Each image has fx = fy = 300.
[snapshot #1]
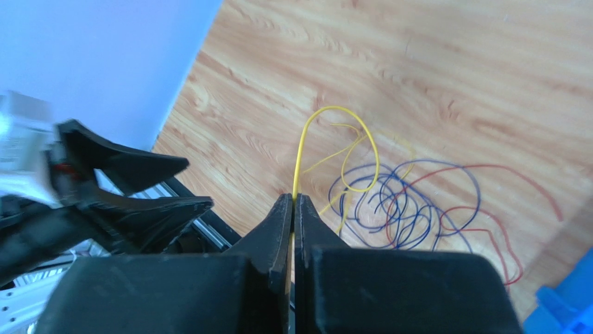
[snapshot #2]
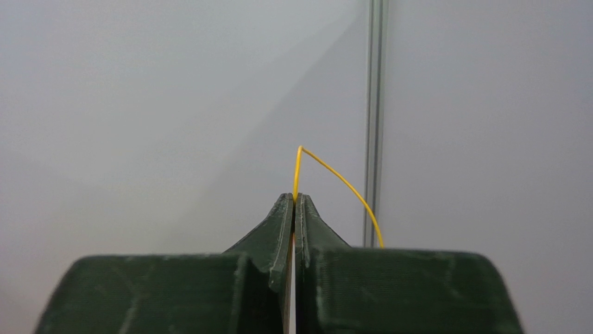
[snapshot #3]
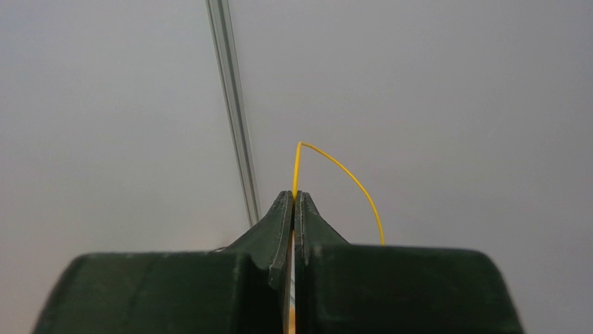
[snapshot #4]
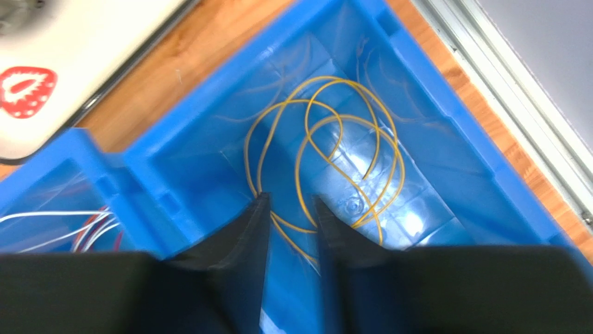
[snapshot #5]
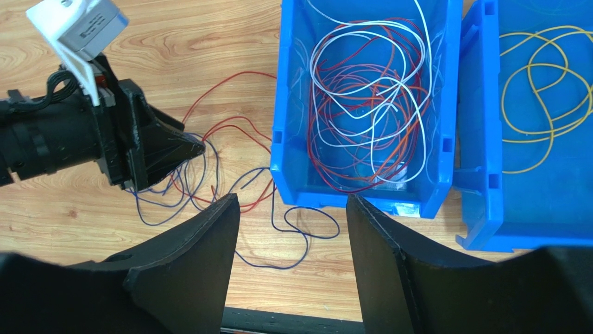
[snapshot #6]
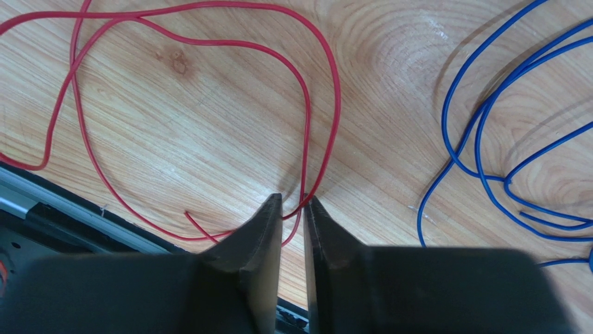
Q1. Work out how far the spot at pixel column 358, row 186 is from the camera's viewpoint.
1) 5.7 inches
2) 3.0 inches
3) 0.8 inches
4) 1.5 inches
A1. 1) 5.7 inches

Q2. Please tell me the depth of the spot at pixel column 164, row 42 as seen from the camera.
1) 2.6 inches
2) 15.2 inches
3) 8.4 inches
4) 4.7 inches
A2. 4) 4.7 inches

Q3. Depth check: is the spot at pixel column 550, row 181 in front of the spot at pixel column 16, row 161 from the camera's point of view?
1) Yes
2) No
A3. 1) Yes

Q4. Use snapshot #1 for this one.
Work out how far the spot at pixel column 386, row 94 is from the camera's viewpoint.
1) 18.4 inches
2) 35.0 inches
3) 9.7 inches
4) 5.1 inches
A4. 1) 18.4 inches

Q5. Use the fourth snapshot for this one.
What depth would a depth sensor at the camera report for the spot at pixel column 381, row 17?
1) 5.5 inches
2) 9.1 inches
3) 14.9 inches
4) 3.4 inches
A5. 1) 5.5 inches

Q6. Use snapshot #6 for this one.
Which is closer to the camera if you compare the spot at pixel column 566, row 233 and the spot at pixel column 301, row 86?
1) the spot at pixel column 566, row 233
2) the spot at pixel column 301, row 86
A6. 2) the spot at pixel column 301, row 86

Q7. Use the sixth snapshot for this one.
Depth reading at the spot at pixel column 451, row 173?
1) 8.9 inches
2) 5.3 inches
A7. 2) 5.3 inches

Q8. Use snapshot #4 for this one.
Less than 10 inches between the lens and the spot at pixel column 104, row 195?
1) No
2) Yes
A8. 2) Yes

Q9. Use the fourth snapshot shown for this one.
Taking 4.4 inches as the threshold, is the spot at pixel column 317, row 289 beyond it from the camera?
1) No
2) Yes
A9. 2) Yes

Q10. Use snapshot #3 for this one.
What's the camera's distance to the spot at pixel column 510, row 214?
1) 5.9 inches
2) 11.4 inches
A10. 2) 11.4 inches

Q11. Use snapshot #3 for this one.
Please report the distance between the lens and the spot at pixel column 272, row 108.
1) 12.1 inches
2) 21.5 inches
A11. 2) 21.5 inches

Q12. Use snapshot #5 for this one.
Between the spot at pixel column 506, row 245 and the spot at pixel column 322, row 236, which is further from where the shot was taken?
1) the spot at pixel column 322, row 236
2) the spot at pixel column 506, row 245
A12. 1) the spot at pixel column 322, row 236

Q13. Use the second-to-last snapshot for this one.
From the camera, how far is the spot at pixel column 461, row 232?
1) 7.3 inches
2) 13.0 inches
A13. 2) 13.0 inches

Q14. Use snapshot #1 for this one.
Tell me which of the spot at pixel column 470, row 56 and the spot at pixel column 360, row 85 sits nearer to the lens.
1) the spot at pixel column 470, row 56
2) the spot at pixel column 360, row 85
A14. 1) the spot at pixel column 470, row 56

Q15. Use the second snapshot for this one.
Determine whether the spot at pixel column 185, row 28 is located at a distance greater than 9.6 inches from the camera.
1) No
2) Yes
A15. 2) Yes

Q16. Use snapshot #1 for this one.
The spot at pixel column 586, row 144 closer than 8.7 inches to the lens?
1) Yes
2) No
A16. 2) No

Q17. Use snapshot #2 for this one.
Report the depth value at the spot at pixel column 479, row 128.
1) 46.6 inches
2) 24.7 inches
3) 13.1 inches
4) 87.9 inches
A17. 2) 24.7 inches

